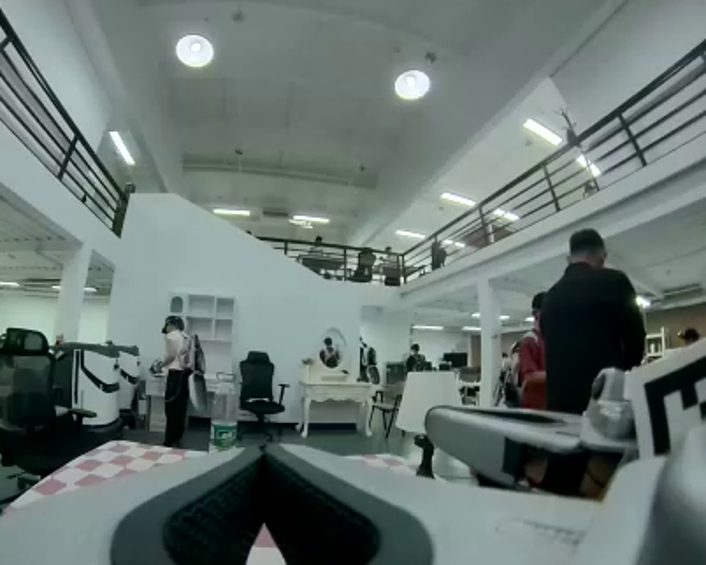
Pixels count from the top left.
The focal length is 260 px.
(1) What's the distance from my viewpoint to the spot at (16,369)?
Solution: Approximately 0.69 metres.
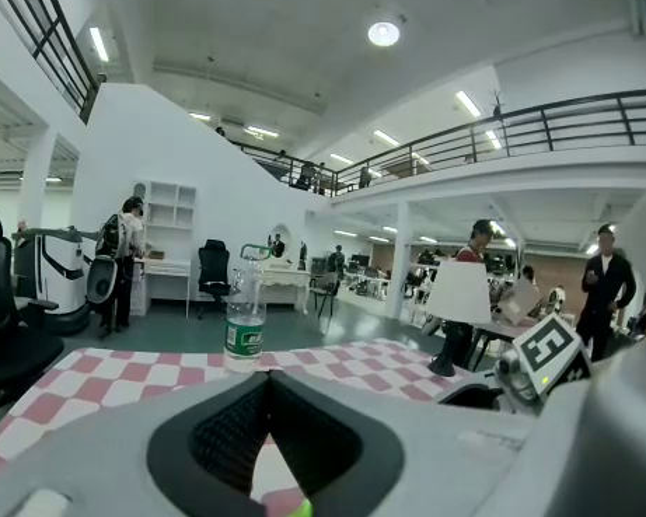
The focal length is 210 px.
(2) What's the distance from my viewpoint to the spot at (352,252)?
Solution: Approximately 7.38 metres.
